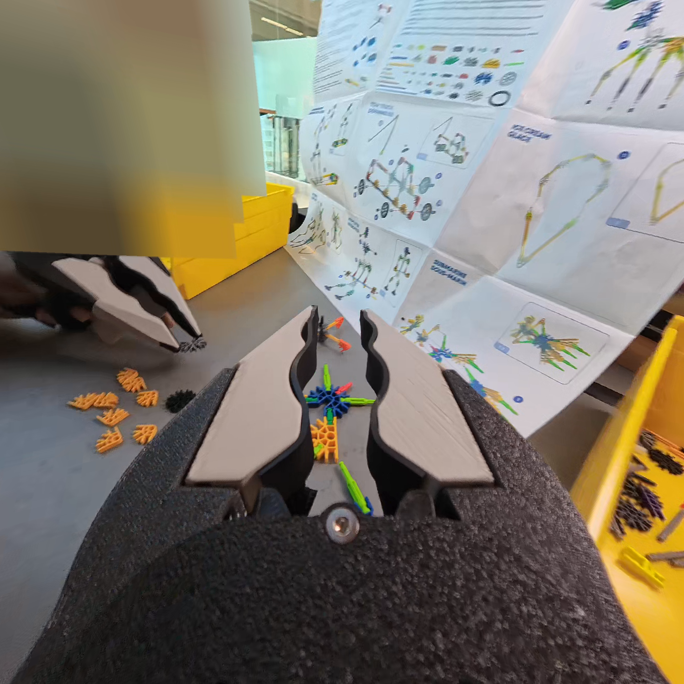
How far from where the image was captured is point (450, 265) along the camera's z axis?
30.9 cm

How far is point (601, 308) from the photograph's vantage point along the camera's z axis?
22.8 cm

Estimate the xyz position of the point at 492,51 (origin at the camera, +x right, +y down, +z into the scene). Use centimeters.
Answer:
(15.3, -29.5, 29.1)

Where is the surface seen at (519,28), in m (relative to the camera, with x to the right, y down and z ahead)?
(0.172, -0.304, 0.278)

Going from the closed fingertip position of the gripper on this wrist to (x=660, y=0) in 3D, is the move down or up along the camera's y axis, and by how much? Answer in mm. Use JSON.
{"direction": "up", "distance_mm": 250}

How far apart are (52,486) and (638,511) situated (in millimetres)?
386

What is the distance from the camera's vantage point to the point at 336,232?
1.610 ft

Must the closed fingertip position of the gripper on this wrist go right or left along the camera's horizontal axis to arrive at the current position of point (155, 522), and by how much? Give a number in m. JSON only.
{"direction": "left", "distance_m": 0.036}

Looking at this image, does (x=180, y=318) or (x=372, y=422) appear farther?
(x=180, y=318)

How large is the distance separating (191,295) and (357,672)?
15.63 inches

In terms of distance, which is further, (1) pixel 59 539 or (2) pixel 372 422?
(1) pixel 59 539

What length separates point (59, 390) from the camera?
0.236 metres

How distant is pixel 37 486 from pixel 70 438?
0.034m

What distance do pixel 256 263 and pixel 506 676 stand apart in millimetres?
506

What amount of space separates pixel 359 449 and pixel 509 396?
0.129 metres

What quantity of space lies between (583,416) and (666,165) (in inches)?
8.35

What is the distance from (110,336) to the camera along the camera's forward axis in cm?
24.8

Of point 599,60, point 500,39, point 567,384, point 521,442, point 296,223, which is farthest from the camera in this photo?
point 296,223

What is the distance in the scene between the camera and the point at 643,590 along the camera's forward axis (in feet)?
0.540

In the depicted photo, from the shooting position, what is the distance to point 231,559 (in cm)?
4.7

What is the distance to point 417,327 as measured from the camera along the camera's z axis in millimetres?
331

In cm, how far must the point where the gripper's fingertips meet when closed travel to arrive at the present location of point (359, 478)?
12.3

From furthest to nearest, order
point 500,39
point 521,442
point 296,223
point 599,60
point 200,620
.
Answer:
point 296,223
point 500,39
point 599,60
point 521,442
point 200,620

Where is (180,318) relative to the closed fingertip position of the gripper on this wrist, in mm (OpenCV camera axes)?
(-145, -6, 105)

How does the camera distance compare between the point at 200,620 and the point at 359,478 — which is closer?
the point at 200,620

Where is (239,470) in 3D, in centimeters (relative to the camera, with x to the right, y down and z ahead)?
(-2.3, 2.9, 6.5)

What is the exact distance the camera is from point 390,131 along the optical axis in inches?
14.00
